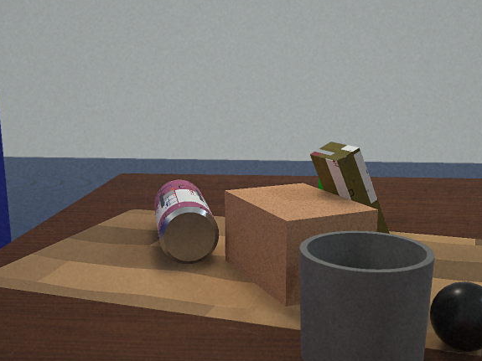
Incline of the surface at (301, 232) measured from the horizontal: 90°
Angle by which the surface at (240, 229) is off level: 90°
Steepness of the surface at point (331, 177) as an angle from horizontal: 65°
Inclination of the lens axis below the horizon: 11°
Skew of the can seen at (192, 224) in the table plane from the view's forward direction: 10°
